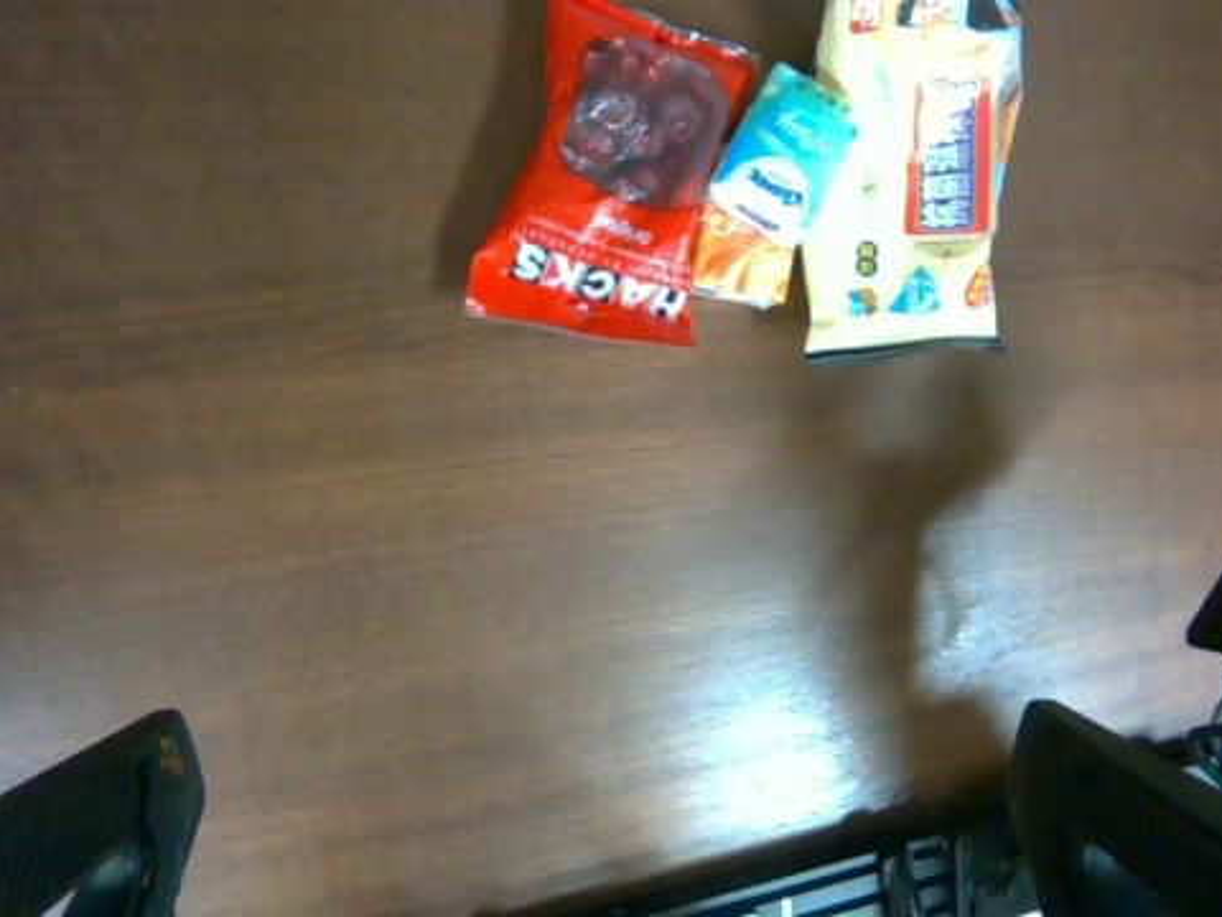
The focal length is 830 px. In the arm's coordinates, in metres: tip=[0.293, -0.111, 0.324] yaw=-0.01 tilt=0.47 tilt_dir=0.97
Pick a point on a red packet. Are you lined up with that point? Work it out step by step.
Red packet: at (584, 263)
Spot straight below the gripper: (427, 478)
Offset right in the picture ≈ 0.072 m
Offset up in the picture ≈ 0.107 m
Picture right, in the arm's axes = (cos(yaw), sin(yaw)) = (cos(-0.01), sin(-0.01)) = (1.000, -0.010)
Picture up, in the arm's axes = (-sin(yaw), cos(yaw)) = (0.010, 1.000)
Move = offset right × picture right + offset up × picture up = 0.072 × (1.000, -0.010) + 0.107 × (0.010, 1.000) = (0.073, 0.106) m
Target = tip + move = (0.293, -0.111) + (0.073, 0.106) = (0.366, -0.005) m
Distance to move = √(0.073² + 0.106²) = 0.129 m
Lined up (within 0.02 m)? 0.129 ≥ 0.02, so no
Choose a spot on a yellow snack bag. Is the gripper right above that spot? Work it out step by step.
Yellow snack bag: at (917, 54)
Spot straight below the gripper: (427, 478)
Offset right in the picture ≈ 0.240 m
Offset up in the picture ≈ 0.217 m
Picture right, in the arm's axes = (cos(yaw), sin(yaw)) = (cos(-0.01), sin(-0.01)) = (1.000, -0.010)
Picture up, in the arm's axes = (-sin(yaw), cos(yaw)) = (0.010, 1.000)
Move = offset right × picture right + offset up × picture up = 0.240 × (1.000, -0.010) + 0.217 × (0.010, 1.000) = (0.242, 0.215) m
Target = tip + move = (0.293, -0.111) + (0.242, 0.215) = (0.535, 0.104) m
Distance to move = √(0.242² + 0.215²) = 0.324 m
Lined up (within 0.02 m)? 0.324 ≥ 0.02, so no
